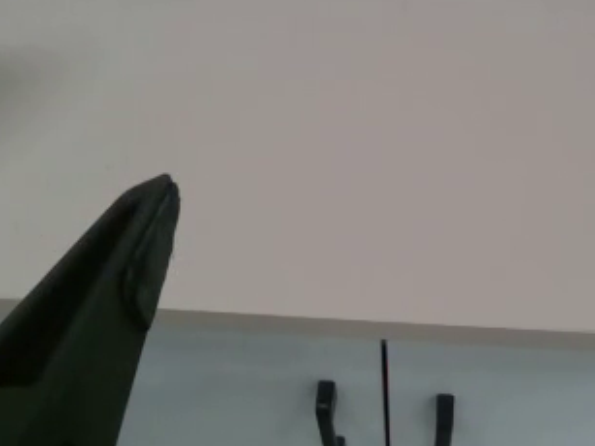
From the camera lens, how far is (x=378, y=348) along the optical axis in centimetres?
39.8

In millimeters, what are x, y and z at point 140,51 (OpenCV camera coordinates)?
(-133, -148, 569)

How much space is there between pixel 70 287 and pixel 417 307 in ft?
0.961

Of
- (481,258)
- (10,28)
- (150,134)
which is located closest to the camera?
(481,258)

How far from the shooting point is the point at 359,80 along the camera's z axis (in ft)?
1.670

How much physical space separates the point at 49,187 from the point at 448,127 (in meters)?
0.287

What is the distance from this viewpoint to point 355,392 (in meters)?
0.439

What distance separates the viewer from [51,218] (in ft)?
1.469

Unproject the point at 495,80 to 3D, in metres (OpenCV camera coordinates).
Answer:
(0.159, -0.114, 0.494)

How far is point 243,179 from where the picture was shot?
1.477 ft

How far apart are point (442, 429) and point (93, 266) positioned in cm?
37.4

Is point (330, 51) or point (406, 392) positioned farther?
point (330, 51)

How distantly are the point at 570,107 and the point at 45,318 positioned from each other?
1.496 ft

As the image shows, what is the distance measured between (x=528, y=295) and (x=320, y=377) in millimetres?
152

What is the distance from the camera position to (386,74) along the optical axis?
0.512m

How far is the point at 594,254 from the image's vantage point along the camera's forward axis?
1.229 ft

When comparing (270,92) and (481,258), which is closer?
(481,258)

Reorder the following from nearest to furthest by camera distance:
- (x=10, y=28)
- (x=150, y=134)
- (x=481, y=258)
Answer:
(x=481, y=258) → (x=150, y=134) → (x=10, y=28)

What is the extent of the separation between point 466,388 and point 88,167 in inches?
12.02

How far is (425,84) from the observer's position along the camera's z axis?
19.70 inches

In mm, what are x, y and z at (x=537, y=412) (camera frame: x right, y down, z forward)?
(161, 127, 411)

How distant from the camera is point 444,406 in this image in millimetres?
418

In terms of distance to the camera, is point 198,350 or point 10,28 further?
point 10,28
